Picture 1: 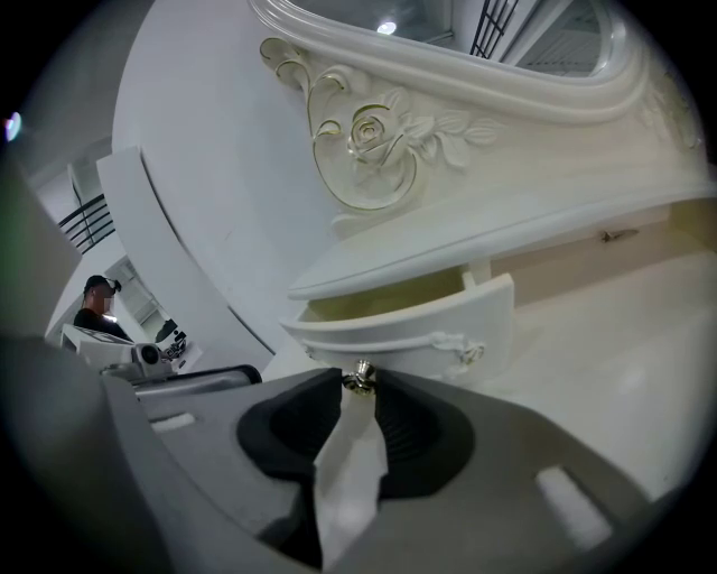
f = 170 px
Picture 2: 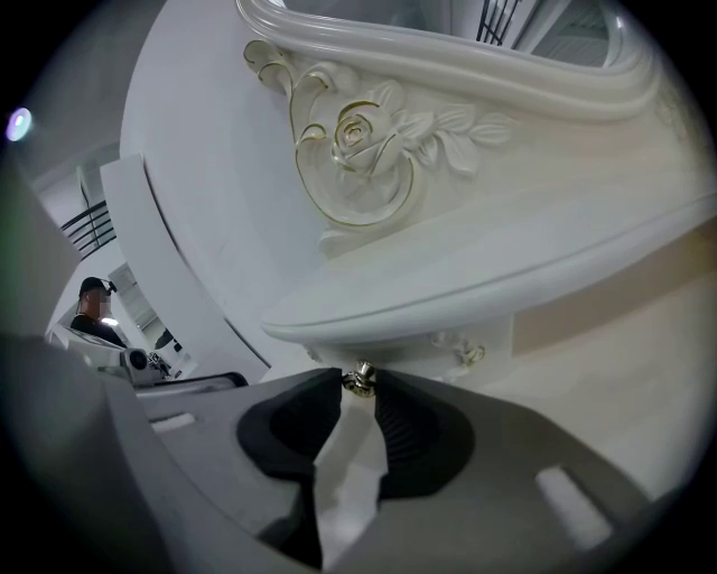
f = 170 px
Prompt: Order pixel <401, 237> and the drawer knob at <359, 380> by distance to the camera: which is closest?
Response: the drawer knob at <359, 380>

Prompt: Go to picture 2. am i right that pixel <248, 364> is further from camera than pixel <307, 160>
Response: yes

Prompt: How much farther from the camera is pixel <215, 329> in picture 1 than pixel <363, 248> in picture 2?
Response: 48.2 centimetres

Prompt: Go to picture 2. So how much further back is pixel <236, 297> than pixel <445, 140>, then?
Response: 40.9 centimetres

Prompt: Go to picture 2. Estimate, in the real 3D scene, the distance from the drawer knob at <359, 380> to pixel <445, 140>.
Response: 19.8 centimetres

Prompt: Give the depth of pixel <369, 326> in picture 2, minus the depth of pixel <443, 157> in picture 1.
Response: -7.9 centimetres

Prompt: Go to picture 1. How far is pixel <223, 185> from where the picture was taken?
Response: 30.6 centimetres

